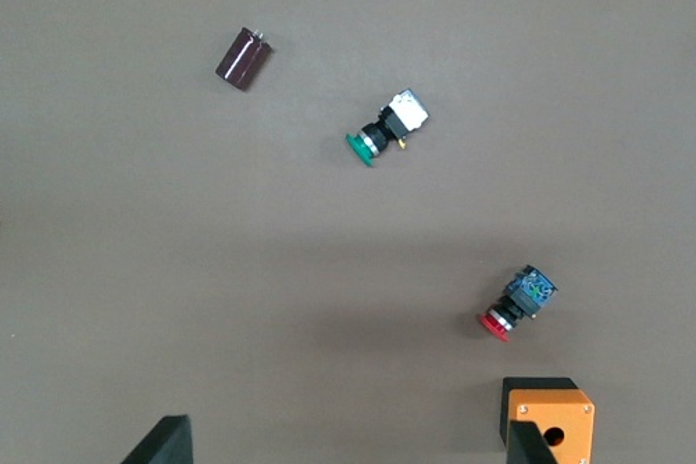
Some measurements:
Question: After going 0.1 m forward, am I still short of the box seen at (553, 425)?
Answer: Yes.

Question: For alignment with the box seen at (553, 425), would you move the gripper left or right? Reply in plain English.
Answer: The lateral correction needed for the box seen at (553, 425) is to the right.

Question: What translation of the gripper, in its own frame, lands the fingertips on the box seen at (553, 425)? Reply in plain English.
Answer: The TCP reaches the box seen at (553, 425) after a tool-frame translation of 0.177 m to the right, 0.171 m down and 0.349 m forward.

